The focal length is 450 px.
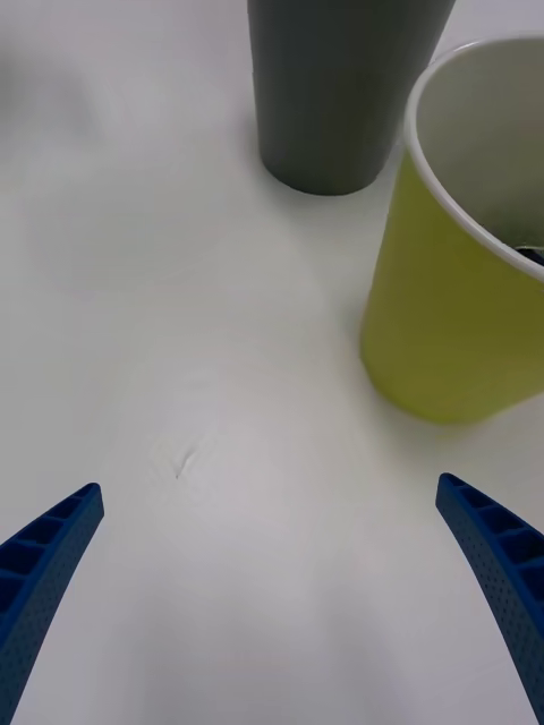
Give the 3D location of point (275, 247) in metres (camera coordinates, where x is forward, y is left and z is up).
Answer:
(0.478, -0.009, 0.127)

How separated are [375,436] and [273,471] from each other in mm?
95

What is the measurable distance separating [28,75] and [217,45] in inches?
10.54

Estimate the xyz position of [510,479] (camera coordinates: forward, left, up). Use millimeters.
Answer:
(379, -209, -98)

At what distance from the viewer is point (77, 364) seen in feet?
1.28

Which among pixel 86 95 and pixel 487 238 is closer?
pixel 487 238

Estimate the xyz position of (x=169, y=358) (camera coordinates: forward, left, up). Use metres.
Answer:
(0.405, 0.089, 0.007)

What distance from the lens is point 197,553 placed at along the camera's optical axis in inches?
13.14

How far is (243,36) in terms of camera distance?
26.40 inches

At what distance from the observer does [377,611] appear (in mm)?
329

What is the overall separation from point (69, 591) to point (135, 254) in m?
0.31

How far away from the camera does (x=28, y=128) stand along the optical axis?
518 mm

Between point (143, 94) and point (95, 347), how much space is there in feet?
1.26

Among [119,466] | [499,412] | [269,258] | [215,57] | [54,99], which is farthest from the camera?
[215,57]

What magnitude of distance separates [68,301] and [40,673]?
29.5cm

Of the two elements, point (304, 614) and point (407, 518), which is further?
point (407, 518)

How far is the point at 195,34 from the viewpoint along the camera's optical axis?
2.163 feet

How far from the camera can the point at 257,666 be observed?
30.5 centimetres

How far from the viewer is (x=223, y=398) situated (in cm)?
39.4

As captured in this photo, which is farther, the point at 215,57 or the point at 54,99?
the point at 215,57

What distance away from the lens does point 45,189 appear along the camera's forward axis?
1.570ft

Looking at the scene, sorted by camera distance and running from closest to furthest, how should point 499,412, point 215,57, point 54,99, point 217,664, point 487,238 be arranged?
point 487,238 → point 217,664 → point 499,412 → point 54,99 → point 215,57

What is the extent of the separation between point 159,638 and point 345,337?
0.29m
